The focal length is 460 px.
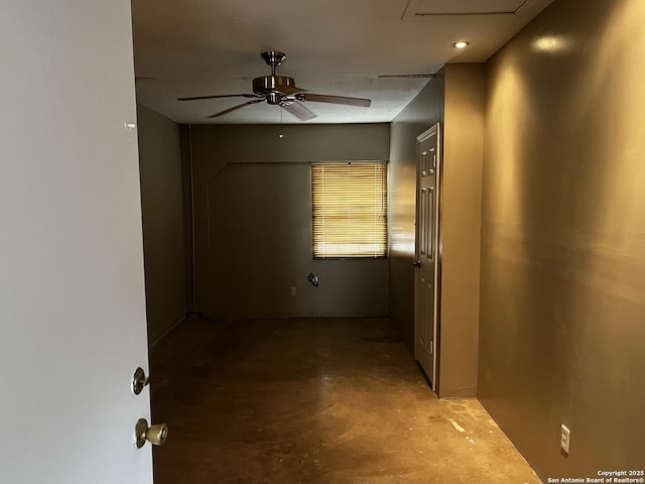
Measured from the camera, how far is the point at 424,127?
12.3 ft

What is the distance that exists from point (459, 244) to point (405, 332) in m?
1.73

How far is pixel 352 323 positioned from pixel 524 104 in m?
3.58

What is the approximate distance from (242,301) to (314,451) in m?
3.32

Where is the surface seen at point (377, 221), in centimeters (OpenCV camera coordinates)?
(68, -26, 578)

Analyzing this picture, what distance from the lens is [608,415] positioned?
5.83ft

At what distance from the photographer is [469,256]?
321 cm

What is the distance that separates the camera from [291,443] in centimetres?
278

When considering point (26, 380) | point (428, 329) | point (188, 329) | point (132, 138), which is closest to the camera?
point (26, 380)

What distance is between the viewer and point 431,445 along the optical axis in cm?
274

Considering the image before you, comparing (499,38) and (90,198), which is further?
(499,38)

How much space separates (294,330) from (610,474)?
379cm

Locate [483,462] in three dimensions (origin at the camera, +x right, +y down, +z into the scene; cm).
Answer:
(88, 121, 254)

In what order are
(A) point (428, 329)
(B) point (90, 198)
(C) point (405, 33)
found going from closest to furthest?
(B) point (90, 198), (C) point (405, 33), (A) point (428, 329)

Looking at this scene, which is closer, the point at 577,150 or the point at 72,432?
the point at 72,432

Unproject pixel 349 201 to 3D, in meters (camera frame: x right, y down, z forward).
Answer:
(0.33, -0.51, 5.75)

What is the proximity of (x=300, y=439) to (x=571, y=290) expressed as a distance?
69.5 inches

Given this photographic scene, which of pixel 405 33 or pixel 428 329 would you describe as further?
pixel 428 329

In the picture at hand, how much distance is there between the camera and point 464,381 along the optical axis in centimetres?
331

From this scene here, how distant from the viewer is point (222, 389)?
3.61 metres

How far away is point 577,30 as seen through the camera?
1950 mm

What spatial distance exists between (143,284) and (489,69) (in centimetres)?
272

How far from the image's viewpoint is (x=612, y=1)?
5.65 ft
